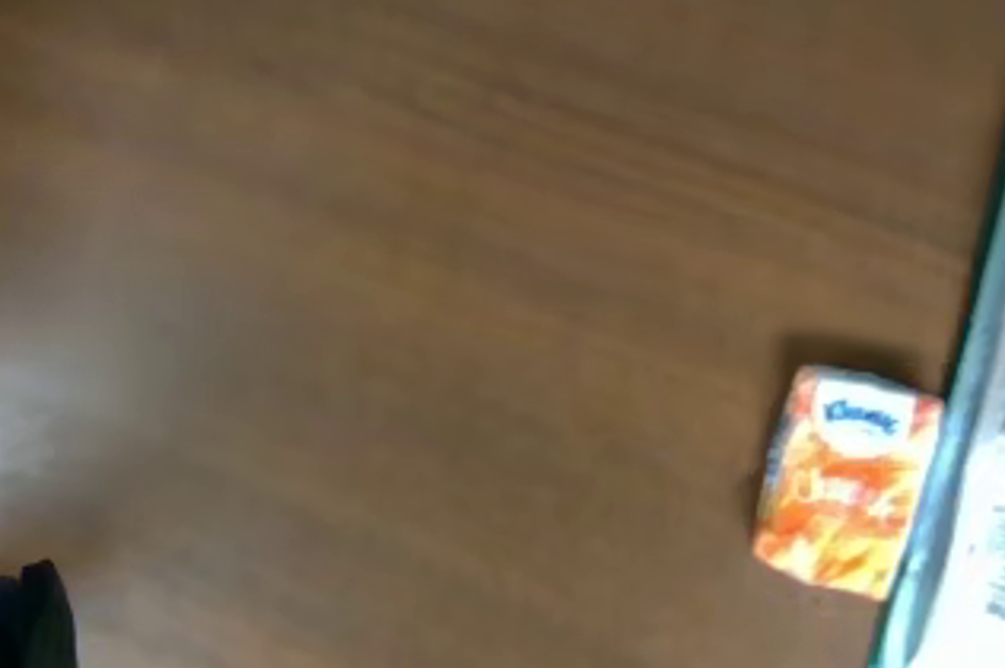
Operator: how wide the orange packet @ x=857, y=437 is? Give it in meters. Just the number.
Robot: 0.05
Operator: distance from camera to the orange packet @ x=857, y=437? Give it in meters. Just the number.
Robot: 0.38
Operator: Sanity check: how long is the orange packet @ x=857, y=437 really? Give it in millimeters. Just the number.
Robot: 79
